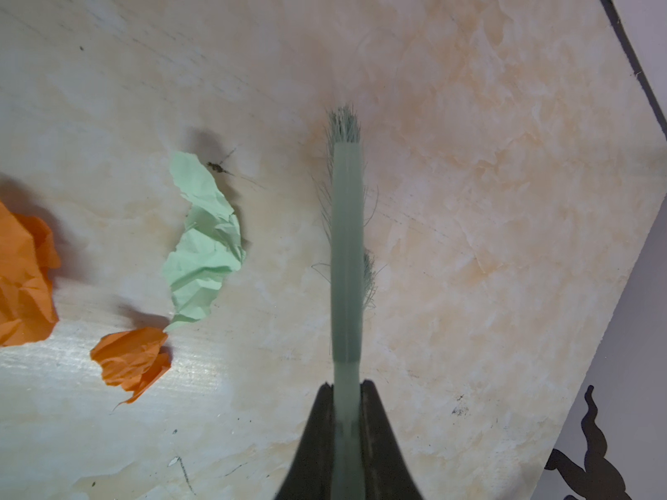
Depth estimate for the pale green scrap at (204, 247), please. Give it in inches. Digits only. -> 6.5
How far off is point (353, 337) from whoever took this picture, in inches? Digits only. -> 3.2
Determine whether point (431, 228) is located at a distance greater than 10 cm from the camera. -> Yes
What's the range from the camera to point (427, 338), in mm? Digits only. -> 262
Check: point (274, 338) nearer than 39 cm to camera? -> Yes
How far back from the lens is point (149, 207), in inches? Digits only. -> 6.1
